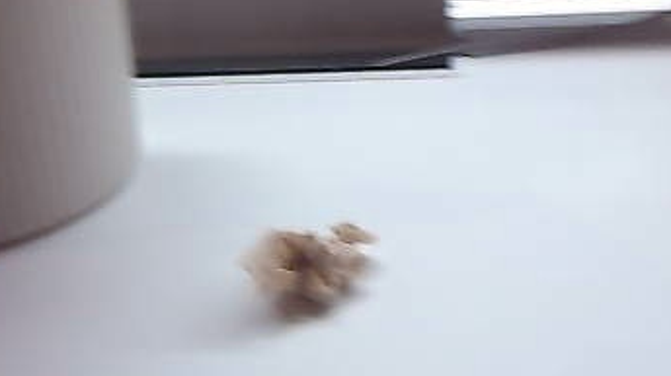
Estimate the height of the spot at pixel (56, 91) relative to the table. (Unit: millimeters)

85 mm

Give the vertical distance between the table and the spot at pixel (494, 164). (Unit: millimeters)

0 mm

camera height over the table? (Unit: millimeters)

264 mm

